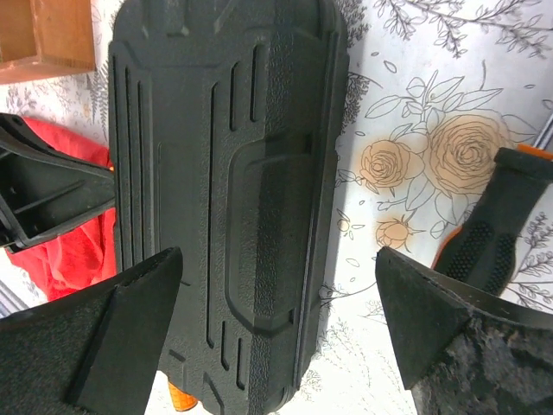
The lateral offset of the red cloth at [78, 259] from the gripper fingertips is 20 centimetres to the left.
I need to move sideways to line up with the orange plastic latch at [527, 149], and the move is 10 centimetres to the right.
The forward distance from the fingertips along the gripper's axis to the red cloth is 10 centimetres.
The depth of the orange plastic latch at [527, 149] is 13 centimetres.
